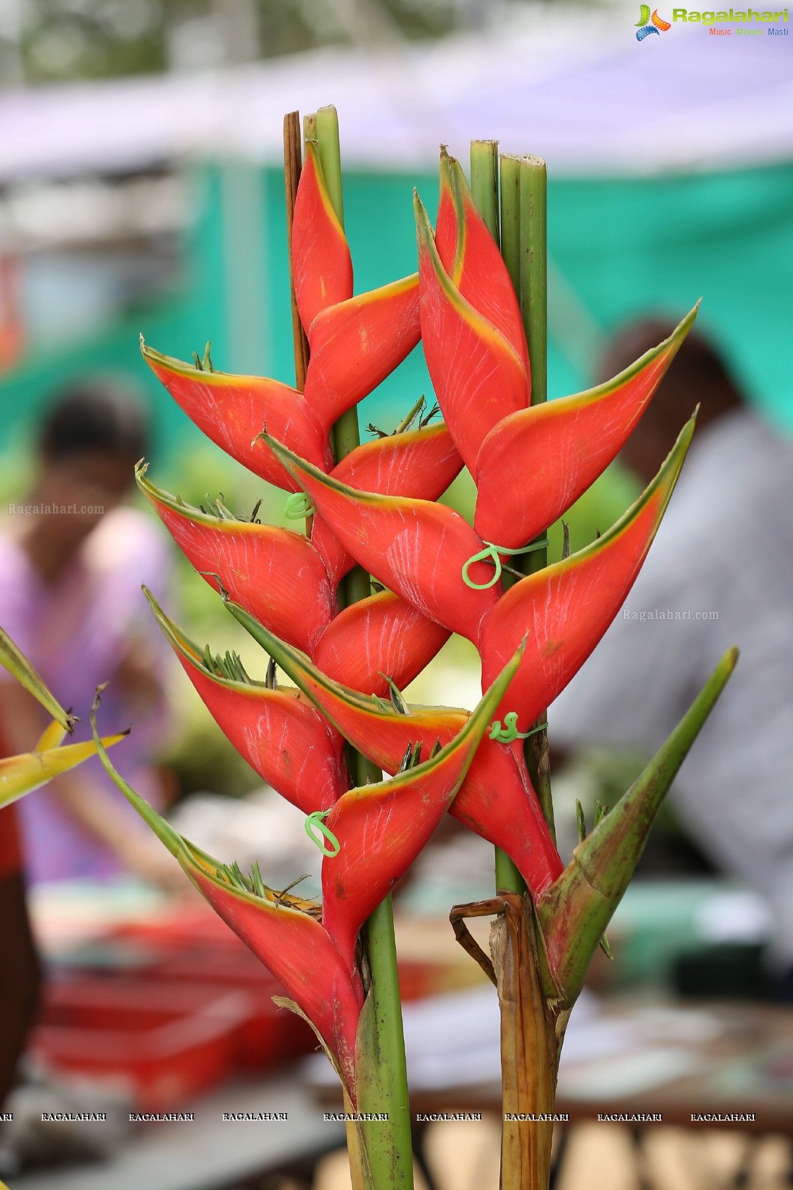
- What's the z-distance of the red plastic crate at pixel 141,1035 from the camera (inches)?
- The depth is 93.2 inches.
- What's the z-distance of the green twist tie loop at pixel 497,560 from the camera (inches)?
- The depth is 34.2 inches.
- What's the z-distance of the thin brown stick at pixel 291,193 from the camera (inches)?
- The depth is 37.5 inches.
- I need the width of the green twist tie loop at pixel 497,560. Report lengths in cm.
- The green twist tie loop at pixel 497,560: about 1.8 centimetres.
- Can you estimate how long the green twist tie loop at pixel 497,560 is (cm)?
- Looks like 4.6 centimetres.
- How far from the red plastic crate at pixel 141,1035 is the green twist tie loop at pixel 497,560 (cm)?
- Approximately 166.1 centimetres.
